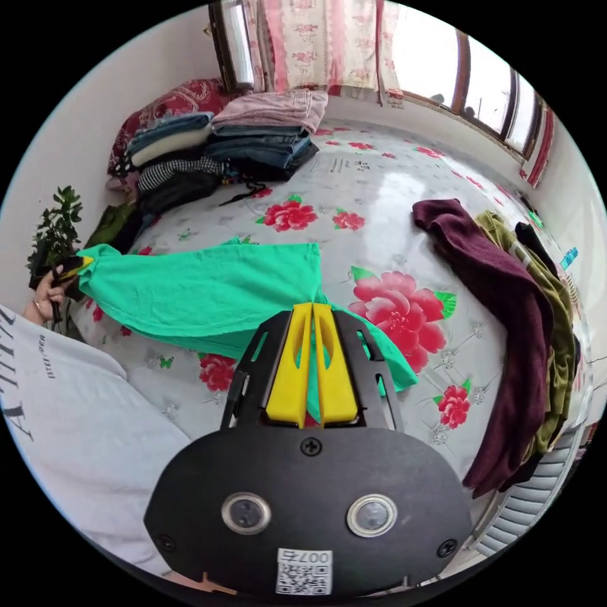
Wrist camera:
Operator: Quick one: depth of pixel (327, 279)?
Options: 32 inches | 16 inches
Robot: 16 inches
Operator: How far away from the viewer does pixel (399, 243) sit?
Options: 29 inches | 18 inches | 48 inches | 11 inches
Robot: 18 inches
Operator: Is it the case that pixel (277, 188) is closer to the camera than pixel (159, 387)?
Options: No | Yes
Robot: No
